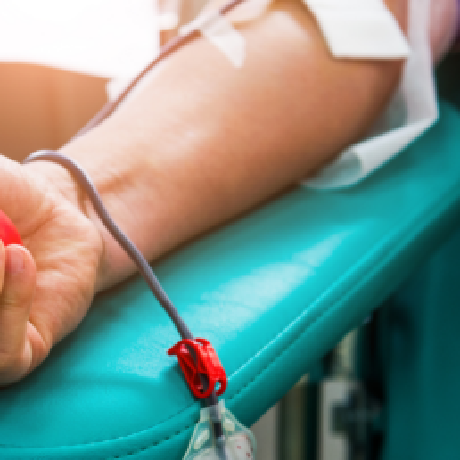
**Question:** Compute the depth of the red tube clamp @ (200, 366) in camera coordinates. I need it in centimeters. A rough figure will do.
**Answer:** 36 centimeters

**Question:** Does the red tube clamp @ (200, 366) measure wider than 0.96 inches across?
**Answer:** no

